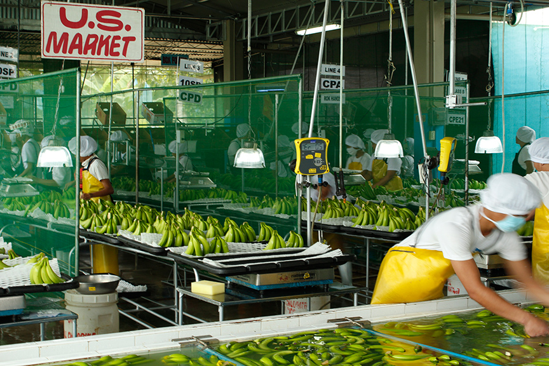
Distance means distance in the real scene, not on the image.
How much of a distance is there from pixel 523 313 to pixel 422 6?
10197 millimetres

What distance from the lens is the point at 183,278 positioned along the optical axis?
771 cm

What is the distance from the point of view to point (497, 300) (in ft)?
8.18

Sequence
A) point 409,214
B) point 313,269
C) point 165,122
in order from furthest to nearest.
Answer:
point 165,122
point 409,214
point 313,269

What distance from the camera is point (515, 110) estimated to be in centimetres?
1016

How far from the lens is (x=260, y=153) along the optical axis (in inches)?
223

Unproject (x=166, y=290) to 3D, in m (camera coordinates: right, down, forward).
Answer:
(-1.31, 1.30, 7.00)

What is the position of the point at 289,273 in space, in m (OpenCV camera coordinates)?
(0.10, 0.59, 3.81)

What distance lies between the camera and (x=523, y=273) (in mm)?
2902

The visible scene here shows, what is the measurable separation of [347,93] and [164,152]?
2.84m

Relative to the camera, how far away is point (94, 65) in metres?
22.5

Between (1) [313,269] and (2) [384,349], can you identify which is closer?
(2) [384,349]

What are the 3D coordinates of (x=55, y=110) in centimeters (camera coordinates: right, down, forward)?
(-162, -54, 430)

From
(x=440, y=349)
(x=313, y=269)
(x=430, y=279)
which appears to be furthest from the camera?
(x=313, y=269)

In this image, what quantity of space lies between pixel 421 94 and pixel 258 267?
785 cm

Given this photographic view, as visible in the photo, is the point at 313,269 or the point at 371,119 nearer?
the point at 313,269

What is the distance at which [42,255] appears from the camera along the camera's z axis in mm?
4172

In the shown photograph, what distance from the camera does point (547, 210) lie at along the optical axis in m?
4.16

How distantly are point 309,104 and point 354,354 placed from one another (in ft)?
23.0

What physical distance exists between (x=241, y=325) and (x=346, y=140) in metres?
5.92

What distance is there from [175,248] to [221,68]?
1820 cm

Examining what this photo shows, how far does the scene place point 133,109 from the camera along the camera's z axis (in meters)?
8.42

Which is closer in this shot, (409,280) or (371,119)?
(409,280)
